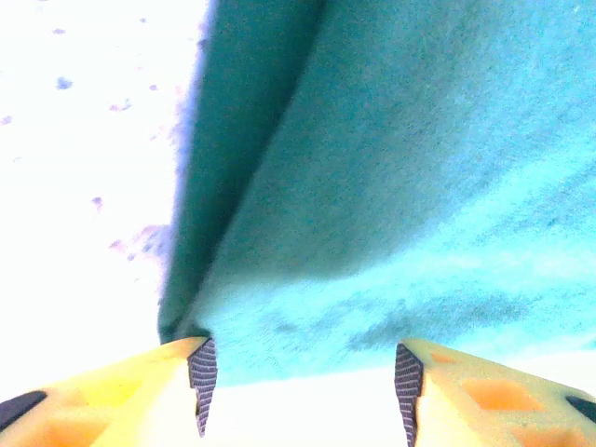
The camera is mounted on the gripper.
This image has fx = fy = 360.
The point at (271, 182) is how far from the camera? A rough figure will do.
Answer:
0.10 m
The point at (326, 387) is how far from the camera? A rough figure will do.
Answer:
0.16 m
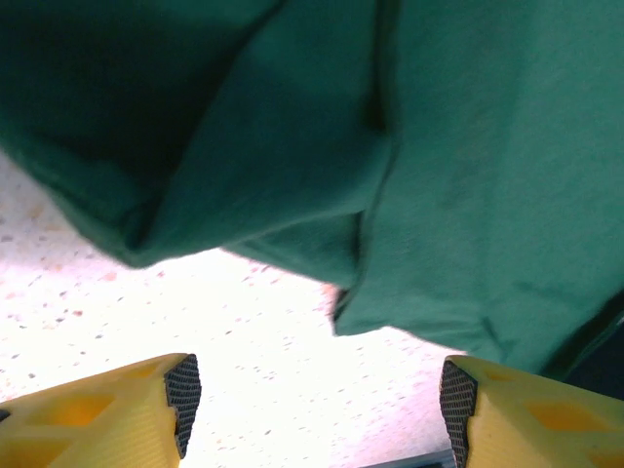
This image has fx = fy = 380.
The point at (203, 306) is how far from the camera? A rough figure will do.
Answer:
0.13 m
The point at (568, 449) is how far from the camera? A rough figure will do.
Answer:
0.05 m
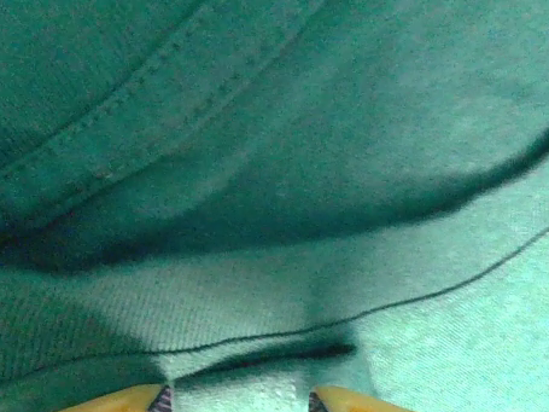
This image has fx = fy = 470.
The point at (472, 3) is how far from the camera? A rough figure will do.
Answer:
0.08 m
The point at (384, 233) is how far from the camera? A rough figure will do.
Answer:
0.10 m
